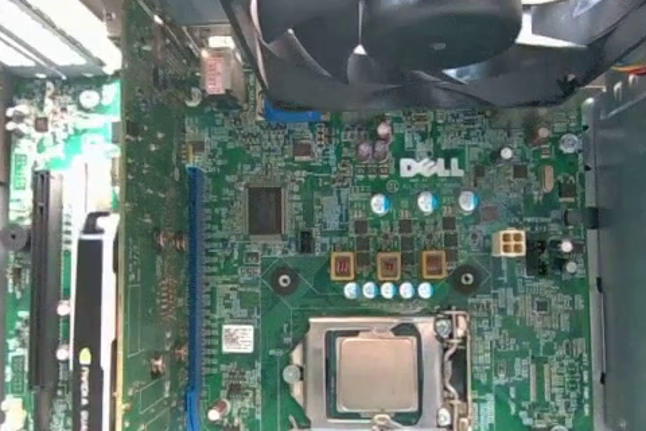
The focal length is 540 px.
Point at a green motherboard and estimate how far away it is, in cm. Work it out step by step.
Position in the image: (346, 230)
Edges: (9, 280), (586, 259)
Size in the image = √((586 − 9)² + (280 − 259)²) = 577 px
Actual size ≈ 24.4 cm
Depth = focal length × actual size ÷ size in the image = 540 × 24.4 ÷ 577 = 22.8 cm
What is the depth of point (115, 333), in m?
0.15
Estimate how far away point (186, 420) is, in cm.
20.6
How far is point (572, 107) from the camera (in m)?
0.22
